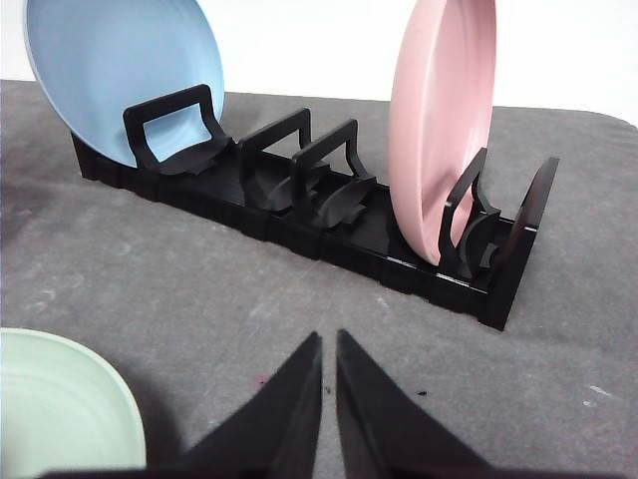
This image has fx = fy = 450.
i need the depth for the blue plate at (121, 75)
~0.418 meters

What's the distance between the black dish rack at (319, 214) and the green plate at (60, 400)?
~0.206 meters

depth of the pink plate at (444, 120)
~0.350 meters

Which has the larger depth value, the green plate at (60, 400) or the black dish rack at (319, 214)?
the black dish rack

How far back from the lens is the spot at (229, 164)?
~0.462 meters

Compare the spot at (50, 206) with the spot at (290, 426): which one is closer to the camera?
the spot at (290, 426)

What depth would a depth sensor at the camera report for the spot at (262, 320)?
~0.292 meters

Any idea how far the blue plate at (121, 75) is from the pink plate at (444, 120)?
~0.295 meters

